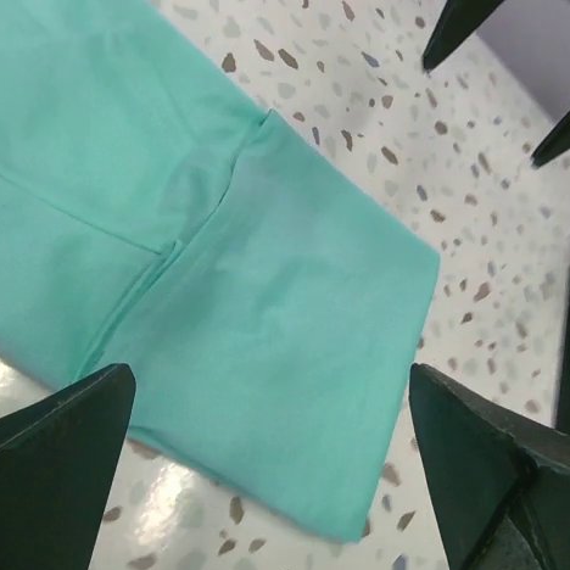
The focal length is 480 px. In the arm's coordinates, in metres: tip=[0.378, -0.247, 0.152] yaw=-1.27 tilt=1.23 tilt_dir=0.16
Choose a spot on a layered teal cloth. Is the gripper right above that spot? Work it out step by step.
Layered teal cloth: at (105, 207)
Spot straight below the gripper: (189, 418)
Gap right in the picture: about -0.057 m
Gap up in the picture: about 0.112 m
Picture right, in the arm's axes = (cos(yaw), sin(yaw)) = (cos(-1.27), sin(-1.27)) = (0.296, -0.955)
Picture up, in the arm's axes = (-sin(yaw), cos(yaw)) = (0.955, 0.296)
Move = gap right * picture right + gap up * picture up = -0.057 * (0.296, -0.955) + 0.112 * (0.955, 0.296) = (0.090, 0.088) m
Target = tip + move = (0.378, -0.247) + (0.090, 0.088) = (0.468, -0.159) m
Length of the move = sqrt(0.090^2 + 0.088^2) = 0.126 m
Lined up (within 0.02 m)? 0.126 >= 0.02, so no
